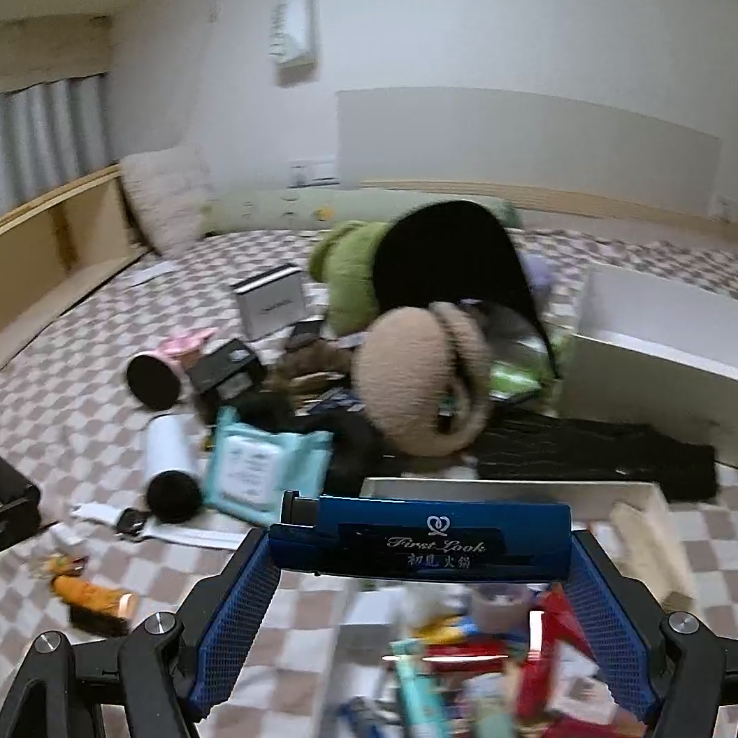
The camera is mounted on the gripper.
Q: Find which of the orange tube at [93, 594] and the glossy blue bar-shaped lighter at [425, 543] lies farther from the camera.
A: The orange tube is deeper.
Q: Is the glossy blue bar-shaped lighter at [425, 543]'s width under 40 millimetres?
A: Yes.
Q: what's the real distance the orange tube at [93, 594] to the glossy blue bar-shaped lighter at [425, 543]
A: 15.7 inches
